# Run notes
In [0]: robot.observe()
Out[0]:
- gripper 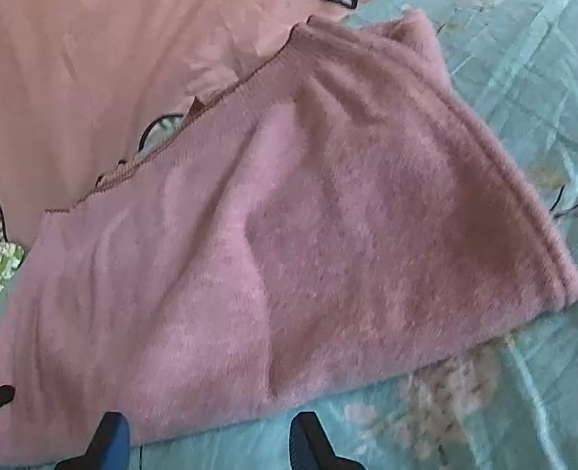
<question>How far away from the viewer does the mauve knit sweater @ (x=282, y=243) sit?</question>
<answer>22.2 cm</answer>
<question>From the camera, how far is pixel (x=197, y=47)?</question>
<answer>41.0 cm</answer>
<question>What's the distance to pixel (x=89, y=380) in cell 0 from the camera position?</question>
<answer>24.5 cm</answer>
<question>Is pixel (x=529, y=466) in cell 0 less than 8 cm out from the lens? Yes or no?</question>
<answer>no</answer>
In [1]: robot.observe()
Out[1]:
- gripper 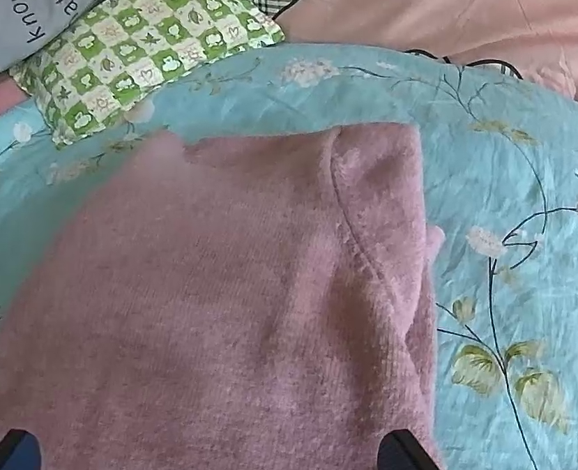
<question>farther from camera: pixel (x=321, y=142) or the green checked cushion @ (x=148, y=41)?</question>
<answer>the green checked cushion @ (x=148, y=41)</answer>
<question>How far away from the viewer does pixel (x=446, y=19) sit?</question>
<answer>47.4 cm</answer>
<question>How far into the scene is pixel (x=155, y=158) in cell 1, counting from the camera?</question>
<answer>31.7 cm</answer>
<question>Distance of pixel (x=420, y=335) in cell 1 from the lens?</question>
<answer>19.1 cm</answer>
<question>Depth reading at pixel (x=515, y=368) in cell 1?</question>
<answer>21.6 cm</answer>
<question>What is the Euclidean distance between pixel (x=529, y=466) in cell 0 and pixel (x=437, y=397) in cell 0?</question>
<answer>4.9 cm</answer>
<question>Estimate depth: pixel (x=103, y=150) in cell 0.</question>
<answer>47.4 cm</answer>
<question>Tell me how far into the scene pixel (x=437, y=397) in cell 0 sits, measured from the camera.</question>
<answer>14.9 cm</answer>
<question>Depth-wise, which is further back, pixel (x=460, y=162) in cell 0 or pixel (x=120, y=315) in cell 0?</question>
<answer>pixel (x=120, y=315) in cell 0</answer>
